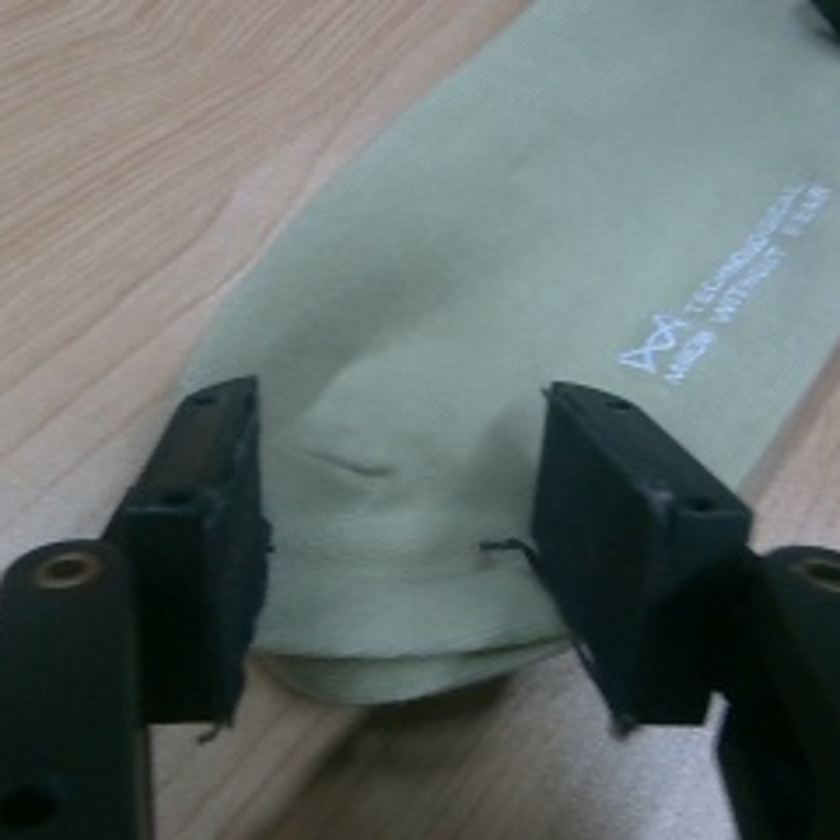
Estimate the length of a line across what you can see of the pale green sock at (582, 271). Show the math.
Actual span ≈ 7.1 cm
Edge pixels: (421, 102), (757, 455)
Span in the image = sqrt((757 - 421)^2 + (455 - 102)^2) = 487 px
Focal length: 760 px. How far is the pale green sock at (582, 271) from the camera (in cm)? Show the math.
Depth = focal length * actual span / span in the image = 760 * 7.1 / 487 = 11.1 cm
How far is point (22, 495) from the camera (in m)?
0.114
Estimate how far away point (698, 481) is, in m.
0.072
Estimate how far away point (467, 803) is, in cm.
9.7
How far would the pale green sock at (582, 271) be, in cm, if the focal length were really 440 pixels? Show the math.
Depth = focal length * actual span / span in the image = 440 * 7.1 / 487 = 6.4 cm
